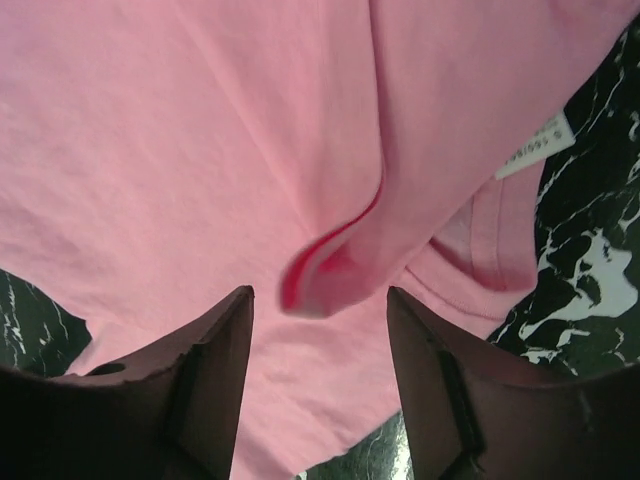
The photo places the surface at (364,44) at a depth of 6 inches.
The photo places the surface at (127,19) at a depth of 8 inches.
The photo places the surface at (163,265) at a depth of 10 inches.
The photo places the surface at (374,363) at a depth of 8 inches.
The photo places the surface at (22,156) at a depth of 10 inches.
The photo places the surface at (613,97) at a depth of 6 inches.
